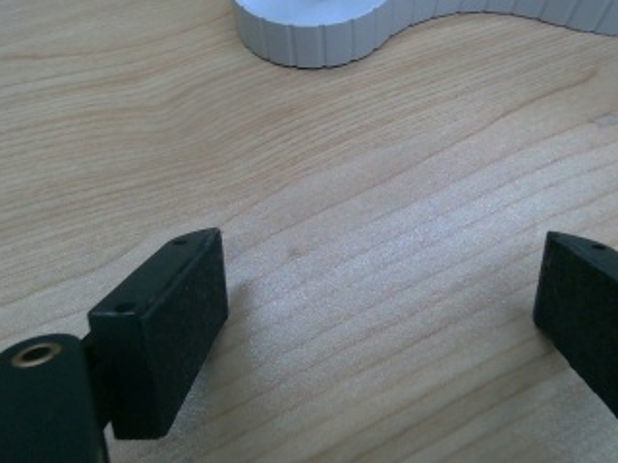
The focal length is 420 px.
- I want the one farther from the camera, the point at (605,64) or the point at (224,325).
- the point at (605,64)
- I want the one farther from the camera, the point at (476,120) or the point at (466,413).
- the point at (476,120)
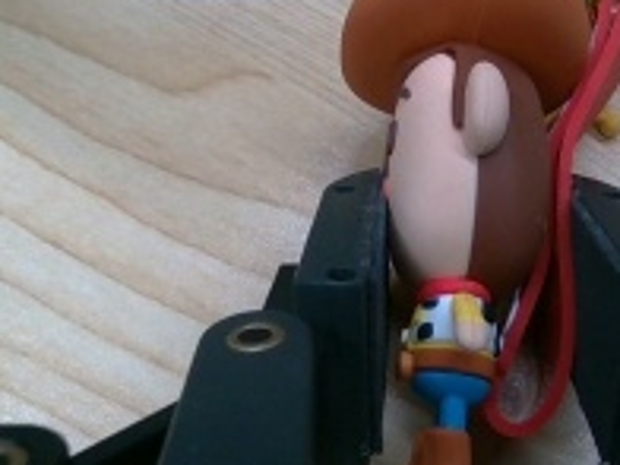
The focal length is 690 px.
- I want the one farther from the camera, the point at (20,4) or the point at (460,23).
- the point at (20,4)
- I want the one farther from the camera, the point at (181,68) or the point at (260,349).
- the point at (181,68)
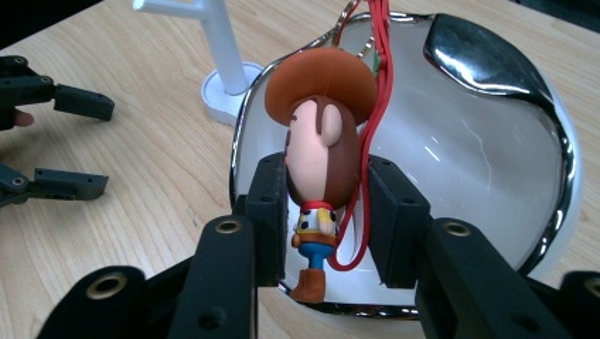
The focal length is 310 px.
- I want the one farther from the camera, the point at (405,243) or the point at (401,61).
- the point at (401,61)
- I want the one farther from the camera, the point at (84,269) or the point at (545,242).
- the point at (84,269)
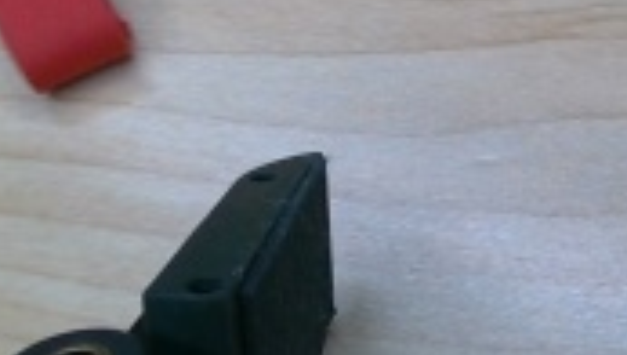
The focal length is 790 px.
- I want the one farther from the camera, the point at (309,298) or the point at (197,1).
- the point at (197,1)
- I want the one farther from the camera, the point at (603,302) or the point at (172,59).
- the point at (172,59)
